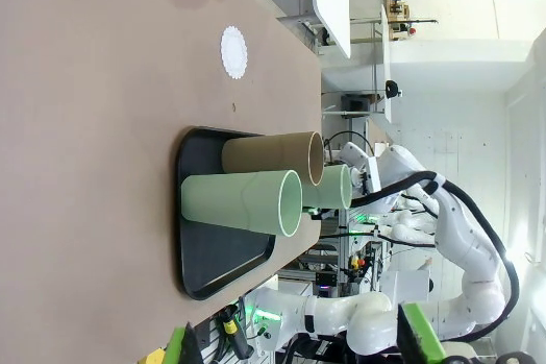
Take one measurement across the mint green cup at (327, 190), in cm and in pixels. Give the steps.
Real size ≈ 7.0 cm
Endpoints: (327, 167), (327, 208)
Apparent size = 208 - 167 = 41 px
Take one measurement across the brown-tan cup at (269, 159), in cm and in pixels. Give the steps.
Real size ≈ 16.3 cm
Endpoints: (222, 159), (323, 159)
Apparent size = 323 - 222 = 101 px
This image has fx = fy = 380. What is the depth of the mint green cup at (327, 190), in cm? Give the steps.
Distance from the camera = focal length · real size / apparent size = 380 · 7.0 / 41 = 64.9 cm
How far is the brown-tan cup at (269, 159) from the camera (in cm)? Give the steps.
Distance from the camera = focal length · real size / apparent size = 380 · 16.3 / 101 = 61.3 cm
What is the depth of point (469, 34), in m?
3.713
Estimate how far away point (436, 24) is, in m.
3.824
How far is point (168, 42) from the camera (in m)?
0.447
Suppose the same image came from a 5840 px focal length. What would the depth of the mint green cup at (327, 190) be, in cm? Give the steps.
Distance from the camera = focal length · real size / apparent size = 5840 · 7.0 / 41 = 997.1 cm
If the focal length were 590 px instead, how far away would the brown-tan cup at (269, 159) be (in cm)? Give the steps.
Distance from the camera = focal length · real size / apparent size = 590 · 16.3 / 101 = 95.2 cm
